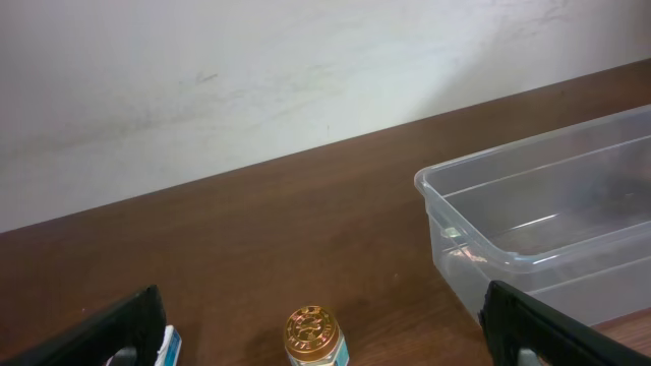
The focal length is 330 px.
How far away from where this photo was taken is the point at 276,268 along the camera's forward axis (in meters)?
0.364

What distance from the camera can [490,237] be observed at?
343 mm

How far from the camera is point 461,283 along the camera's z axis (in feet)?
0.918

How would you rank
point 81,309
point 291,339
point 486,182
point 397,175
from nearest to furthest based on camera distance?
point 291,339
point 486,182
point 81,309
point 397,175

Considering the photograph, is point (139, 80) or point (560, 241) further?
point (139, 80)

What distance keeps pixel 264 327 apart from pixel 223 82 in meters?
0.406

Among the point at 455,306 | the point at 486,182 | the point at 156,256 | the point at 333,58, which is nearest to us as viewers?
the point at 455,306

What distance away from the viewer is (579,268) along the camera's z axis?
0.701 feet

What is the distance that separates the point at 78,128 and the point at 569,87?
0.906 meters

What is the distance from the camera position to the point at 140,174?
58.1 centimetres

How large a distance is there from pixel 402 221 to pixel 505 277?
0.183 metres

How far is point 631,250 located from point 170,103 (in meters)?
0.590

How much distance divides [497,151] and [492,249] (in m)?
0.125

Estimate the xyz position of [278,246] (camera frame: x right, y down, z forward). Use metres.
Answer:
(-0.059, 0.075, 0.397)

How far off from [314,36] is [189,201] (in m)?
0.343

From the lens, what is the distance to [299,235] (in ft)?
1.341

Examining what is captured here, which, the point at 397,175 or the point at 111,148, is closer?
the point at 397,175

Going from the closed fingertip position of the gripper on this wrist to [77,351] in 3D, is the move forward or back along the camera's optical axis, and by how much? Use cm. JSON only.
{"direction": "back", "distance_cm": 3.2}

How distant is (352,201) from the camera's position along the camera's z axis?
1.477ft

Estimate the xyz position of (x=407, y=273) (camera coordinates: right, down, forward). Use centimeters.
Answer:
(7.8, 8.8, 32.3)

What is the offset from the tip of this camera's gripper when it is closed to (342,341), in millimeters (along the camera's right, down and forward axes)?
(12, 78, 138)

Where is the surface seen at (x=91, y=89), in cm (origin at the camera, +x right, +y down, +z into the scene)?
(-36.7, -14.6, 50.8)

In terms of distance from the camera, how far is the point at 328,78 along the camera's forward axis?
0.583 meters

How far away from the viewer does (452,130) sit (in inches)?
23.17

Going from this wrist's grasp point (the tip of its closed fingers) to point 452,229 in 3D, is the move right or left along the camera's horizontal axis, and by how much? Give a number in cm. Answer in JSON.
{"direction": "right", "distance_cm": 9.2}

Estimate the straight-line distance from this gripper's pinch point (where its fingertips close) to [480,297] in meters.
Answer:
0.205

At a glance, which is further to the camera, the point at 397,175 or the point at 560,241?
the point at 397,175
